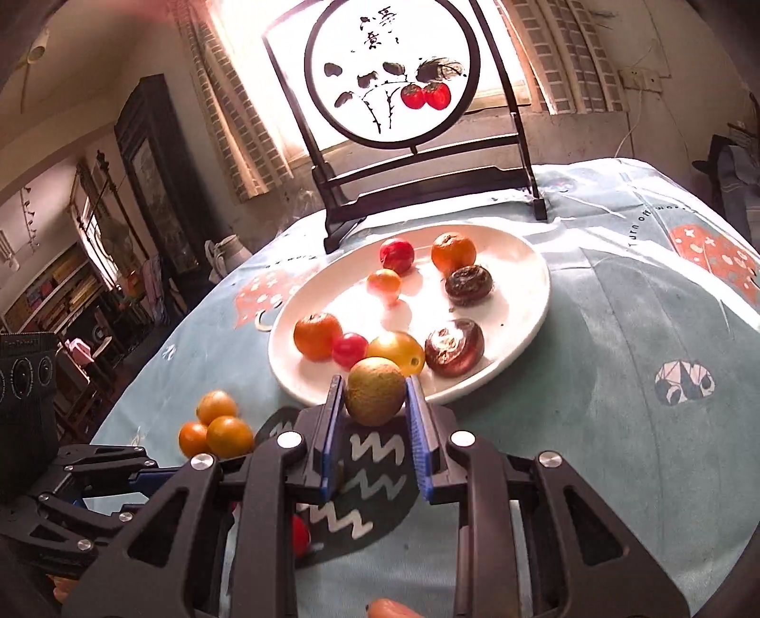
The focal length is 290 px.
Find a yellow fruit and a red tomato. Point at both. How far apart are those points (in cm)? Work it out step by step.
Yellow fruit: pixel (397, 346), depth ≈ 18.2 cm
Red tomato: pixel (349, 348), depth ≈ 22.0 cm
Offset in the image plane ≈ 3.4 cm
Depth offset = 22.0 - 18.2 = 3.8 cm
Distance = sqrt(offset in the image plane^2 + depth offset^2) = sqrt(3.4^2 + 3.8^2) = 5.1 cm
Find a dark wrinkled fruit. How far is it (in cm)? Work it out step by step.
Pixel: (455, 346)
Opposite edges: (428, 365), (481, 331)
Apparent size = sqrt((481 - 428)^2 + (365 - 331)^2) = 63 px
Physical size ≈ 4.1 cm
Distance = focal length * physical size / apparent size = 290 * 4.1 / 63 = 18.9 cm
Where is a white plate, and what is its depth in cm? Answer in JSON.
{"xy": [510, 318], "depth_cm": 21.0}
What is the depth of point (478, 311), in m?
0.23
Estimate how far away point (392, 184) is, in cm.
106.6
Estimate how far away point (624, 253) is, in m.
0.20
